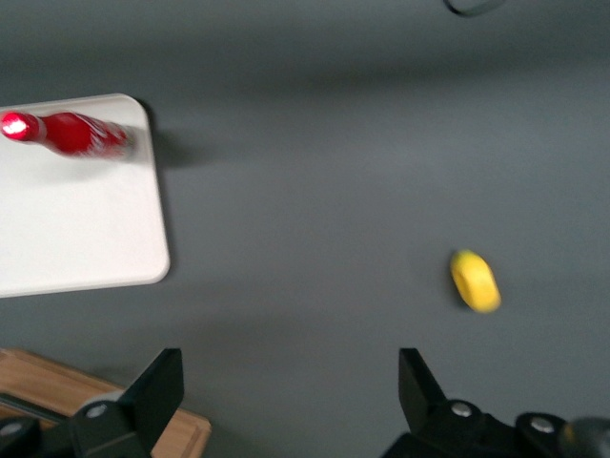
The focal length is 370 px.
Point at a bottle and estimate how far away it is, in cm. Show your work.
Location: (71, 134)
Endpoints: (65, 155), (69, 111)
Apparent size = √((69 − 65)² + (155 − 111)²) = 44 px
True size ≈ 4.9 cm
Depth = focal length × true size / apparent size = 370 × 4.9 / 44 = 41.2 cm
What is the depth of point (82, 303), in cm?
54.9
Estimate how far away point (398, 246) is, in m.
0.531
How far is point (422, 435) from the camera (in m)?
0.081
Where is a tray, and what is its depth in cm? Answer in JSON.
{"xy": [86, 229], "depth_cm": 53.5}
